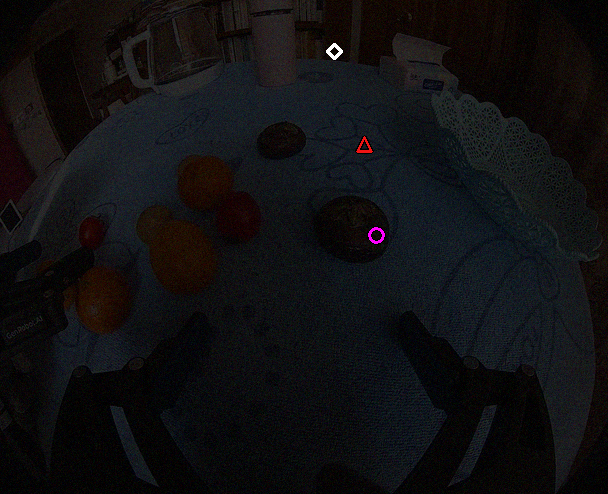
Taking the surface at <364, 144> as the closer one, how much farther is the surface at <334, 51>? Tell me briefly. Just about 542 mm.
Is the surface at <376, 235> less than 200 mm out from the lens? Yes
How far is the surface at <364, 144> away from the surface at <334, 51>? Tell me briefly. About 940 mm.
